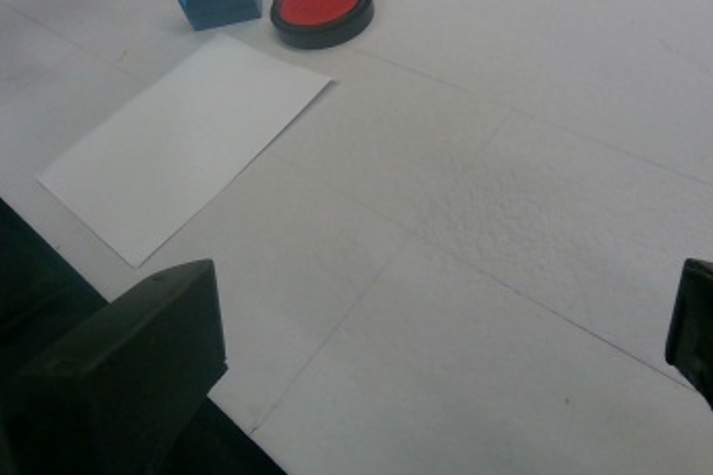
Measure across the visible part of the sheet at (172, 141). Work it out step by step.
True span ~ 14.9 cm
Endpoints: (84, 224), (267, 53)
Apparent span = sqrt((267 - 84)**2 + (224 - 53)**2) = 250 px
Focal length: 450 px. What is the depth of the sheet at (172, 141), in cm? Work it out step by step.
Distance from the camera = focal length * true span / apparent span = 450 * 14.9 / 250 = 26.8 cm
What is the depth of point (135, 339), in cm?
6.3
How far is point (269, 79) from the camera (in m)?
0.278
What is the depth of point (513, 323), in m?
0.180
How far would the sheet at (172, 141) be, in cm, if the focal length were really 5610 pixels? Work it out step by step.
Distance from the camera = focal length * true span / apparent span = 5610 * 14.9 / 250 = 334.4 cm
